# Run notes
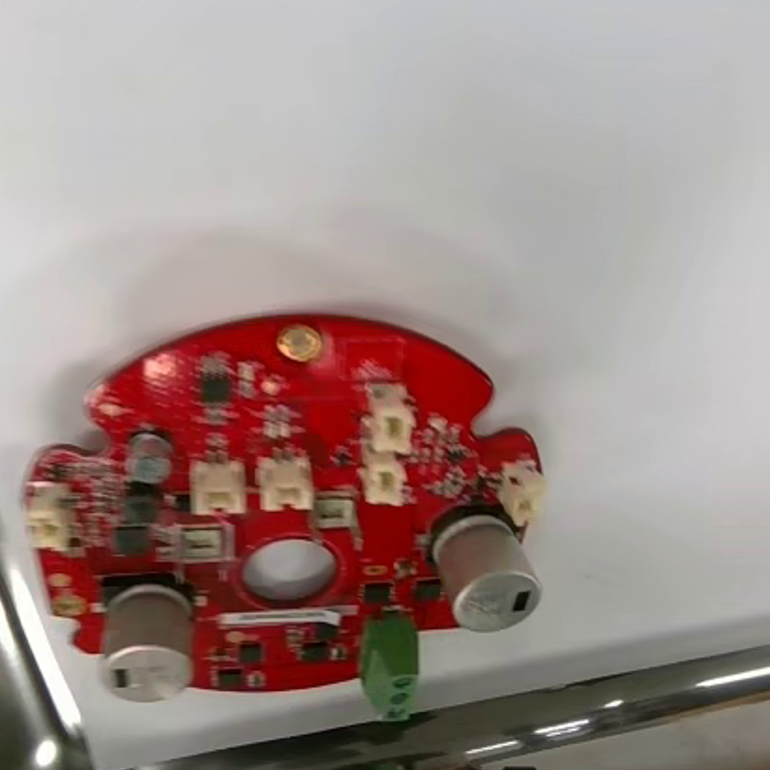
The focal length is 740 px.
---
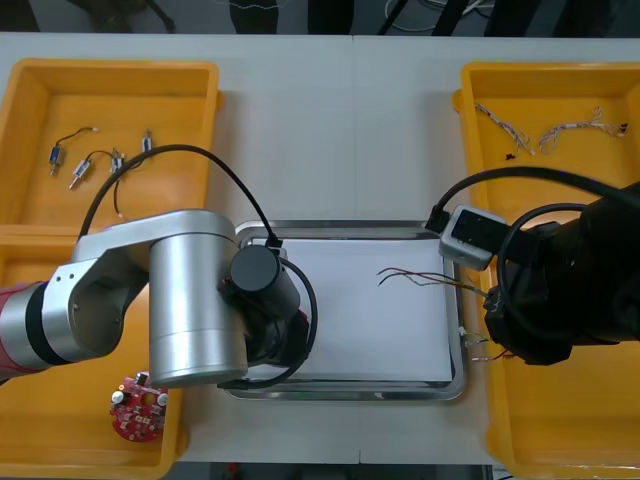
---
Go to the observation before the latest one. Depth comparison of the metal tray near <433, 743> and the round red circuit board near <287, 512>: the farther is the metal tray.
